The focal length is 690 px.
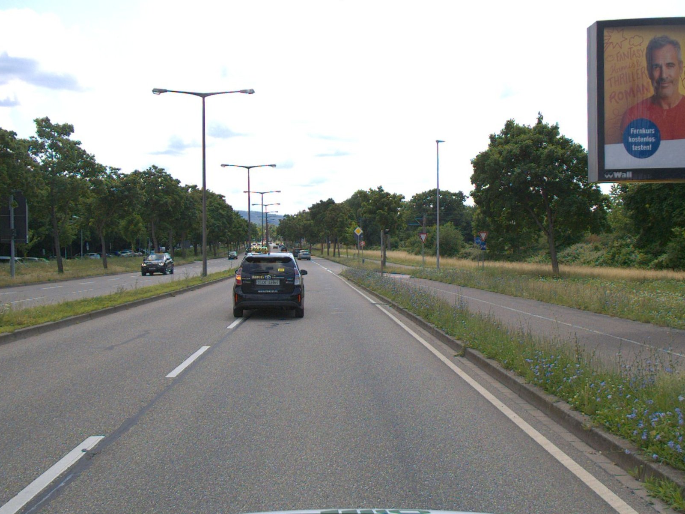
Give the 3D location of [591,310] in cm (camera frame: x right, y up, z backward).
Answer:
(587, -120, -1632)

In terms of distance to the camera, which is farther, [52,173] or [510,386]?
[52,173]

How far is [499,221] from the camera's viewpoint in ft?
185

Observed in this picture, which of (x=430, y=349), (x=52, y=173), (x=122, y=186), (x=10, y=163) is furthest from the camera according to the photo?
(x=122, y=186)

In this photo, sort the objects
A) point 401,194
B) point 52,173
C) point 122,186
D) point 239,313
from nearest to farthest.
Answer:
point 239,313 < point 52,173 < point 122,186 < point 401,194

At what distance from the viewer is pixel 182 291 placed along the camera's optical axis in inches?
1059

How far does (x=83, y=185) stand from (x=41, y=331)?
40713 millimetres

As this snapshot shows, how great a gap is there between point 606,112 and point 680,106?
1.45 metres

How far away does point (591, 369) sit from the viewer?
271 inches

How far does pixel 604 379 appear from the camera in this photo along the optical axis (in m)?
6.72

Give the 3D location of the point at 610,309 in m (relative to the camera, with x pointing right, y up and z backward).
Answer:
(6.00, -1.11, -15.51)

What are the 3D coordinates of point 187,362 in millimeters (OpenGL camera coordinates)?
(-2218, -1432, -9895)

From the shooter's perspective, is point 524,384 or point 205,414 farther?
point 524,384

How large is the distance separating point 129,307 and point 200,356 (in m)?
9.33

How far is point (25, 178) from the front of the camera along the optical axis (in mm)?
39984

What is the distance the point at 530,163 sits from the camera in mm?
48600

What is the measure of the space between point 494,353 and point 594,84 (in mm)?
5949

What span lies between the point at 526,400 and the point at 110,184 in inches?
2075

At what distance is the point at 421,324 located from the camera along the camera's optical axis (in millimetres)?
15625

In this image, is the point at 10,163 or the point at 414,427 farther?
the point at 10,163

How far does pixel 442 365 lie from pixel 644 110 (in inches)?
229

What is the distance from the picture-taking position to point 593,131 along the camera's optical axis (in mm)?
13059

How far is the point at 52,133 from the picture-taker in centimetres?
5247
